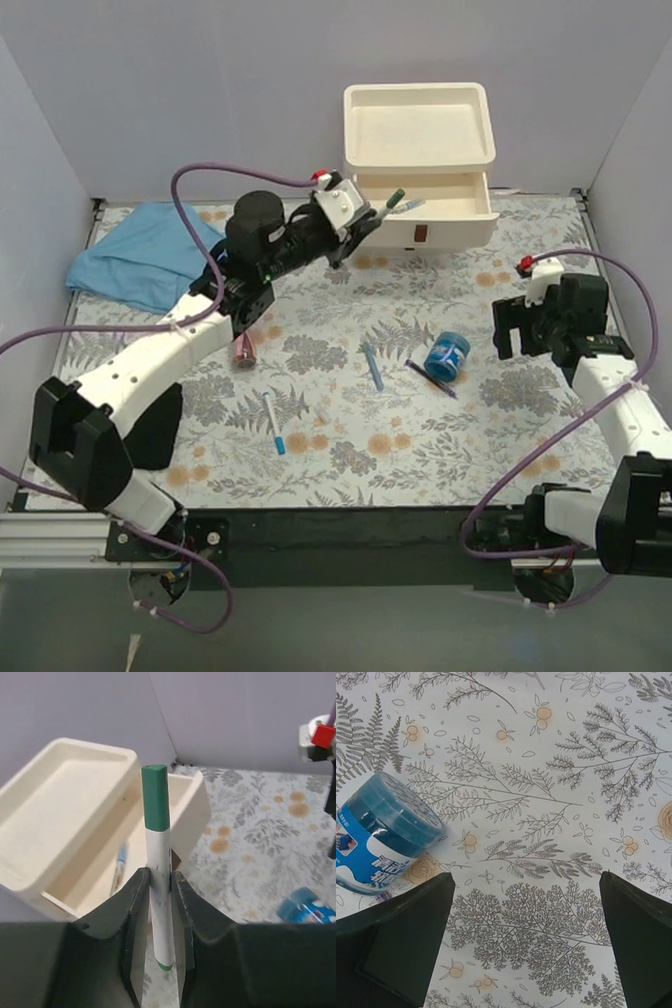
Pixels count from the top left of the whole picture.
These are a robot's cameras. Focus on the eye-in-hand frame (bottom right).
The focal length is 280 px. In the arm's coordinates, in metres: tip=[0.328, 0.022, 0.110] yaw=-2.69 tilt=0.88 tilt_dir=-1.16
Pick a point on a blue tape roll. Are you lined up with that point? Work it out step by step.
Blue tape roll: at (375, 833)
Where the gripper would land if it went straight down: (523, 864)
Error right in the picture ≈ -0.098 m
Error up in the picture ≈ 0.027 m
Picture right, in the arm's axes = (cos(yaw), sin(yaw)) = (cos(-2.69), sin(-2.69)) = (-0.900, -0.436)
Picture up, in the arm's axes = (-sin(yaw), cos(yaw)) = (0.436, -0.900)
Move = error right × picture right + error up × picture up = -0.098 × (-0.900, -0.436) + 0.027 × (0.436, -0.900) = (0.100, 0.018) m
Goal = tip + move = (0.328, 0.022) + (0.100, 0.018) = (0.428, 0.040) m
Length of the move = √(0.100² + 0.018²) = 0.102 m
Lined up (within 0.02 m)? 0.102 ≥ 0.02, so no
